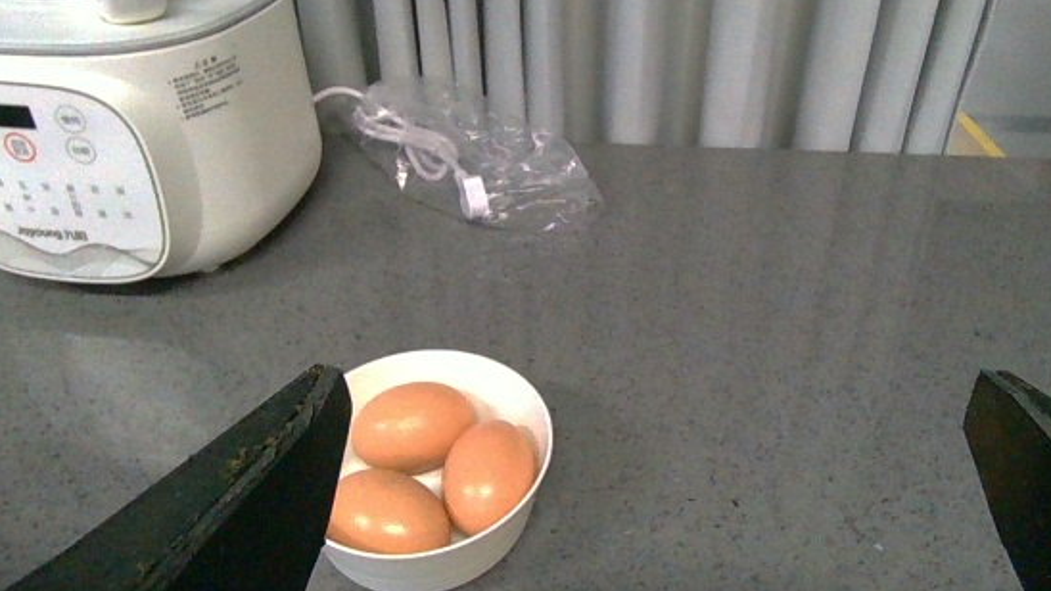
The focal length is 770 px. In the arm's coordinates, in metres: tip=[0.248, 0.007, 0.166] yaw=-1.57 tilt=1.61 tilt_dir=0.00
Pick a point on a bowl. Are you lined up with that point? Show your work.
Bowl: at (497, 392)
Where the gripper would land if lowered vertically: below the image
Offset right in the image: about -0.053 m
Offset up in the image: about 0.219 m
Image right, in the arm's axes = (cos(yaw), sin(yaw)) = (cos(-1.57), sin(-1.57)) = (0.001, -1.000)
Image up, in the arm's axes = (-sin(yaw), cos(yaw)) = (1.000, 0.001)
Move = offset right * image right + offset up * image up = -0.053 * (0.001, -1.000) + 0.219 * (1.000, 0.001) = (0.219, 0.053) m
New position = tip + move = (0.248, 0.007) + (0.219, 0.053) = (0.467, 0.060) m
Distance to move = sqrt(0.219^2 + 0.053^2) = 0.225 m
Lined up (within 0.02 m)? 0.225 >= 0.02, so no
